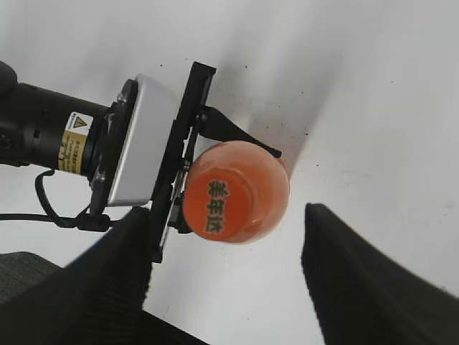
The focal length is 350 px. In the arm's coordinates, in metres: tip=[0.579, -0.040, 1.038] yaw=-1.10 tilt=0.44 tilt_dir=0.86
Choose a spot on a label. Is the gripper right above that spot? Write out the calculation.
Label: at (79, 123)
Spot straight below the gripper: (235, 221)
Error right in the picture: about -0.120 m
Error up in the picture: about 0.048 m
Picture right, in the arm's axes = (cos(yaw), sin(yaw)) = (cos(-1.10), sin(-1.10)) = (0.454, -0.891)
Picture up, in the arm's axes = (-sin(yaw), cos(yaw)) = (0.891, 0.454)
Move = error right * picture right + error up * picture up = -0.120 * (0.454, -0.891) + 0.048 * (0.891, 0.454) = (-0.012, 0.129) m
Target = tip + move = (0.579, -0.040) + (-0.012, 0.129) = (0.567, 0.089) m
Length of the move = sqrt((-0.012)^2 + 0.129^2) = 0.130 m
Lined up (within 0.02 m)? 0.130 >= 0.02, so no
